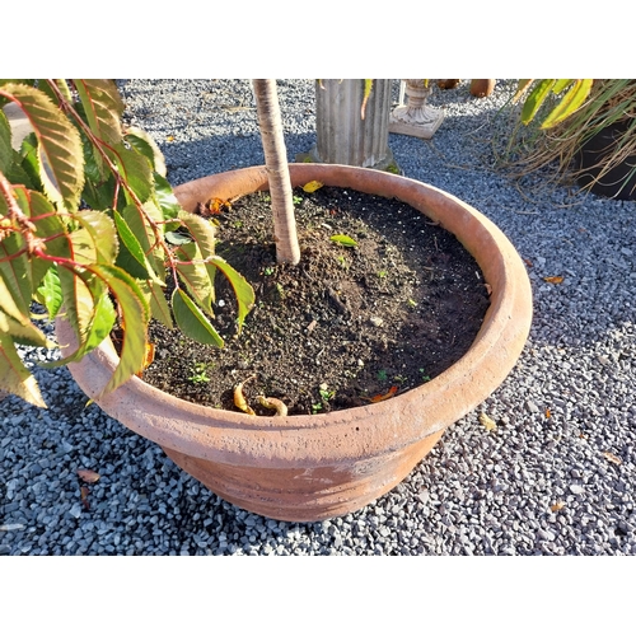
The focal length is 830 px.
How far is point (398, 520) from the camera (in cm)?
177.3
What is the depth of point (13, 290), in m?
1.098
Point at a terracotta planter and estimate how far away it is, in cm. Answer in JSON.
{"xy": [330, 439], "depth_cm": 140.2}
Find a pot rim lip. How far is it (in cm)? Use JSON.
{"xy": [401, 403], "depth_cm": 143.1}
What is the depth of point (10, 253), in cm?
110.7
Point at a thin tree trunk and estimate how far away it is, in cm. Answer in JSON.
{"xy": [277, 172], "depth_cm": 162.4}
